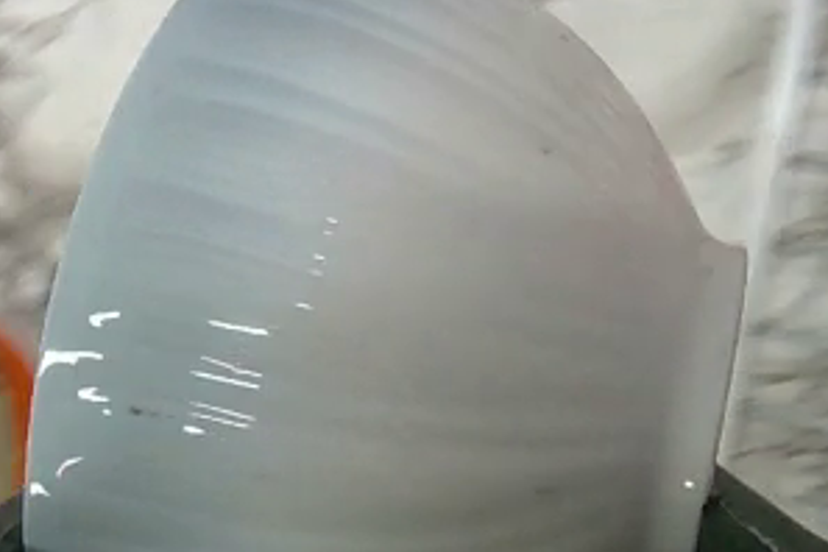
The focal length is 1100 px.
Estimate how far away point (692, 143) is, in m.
0.356
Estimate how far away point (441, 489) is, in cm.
10.7
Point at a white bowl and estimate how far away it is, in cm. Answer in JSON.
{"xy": [394, 316], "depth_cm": 10.7}
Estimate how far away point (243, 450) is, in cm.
10.3
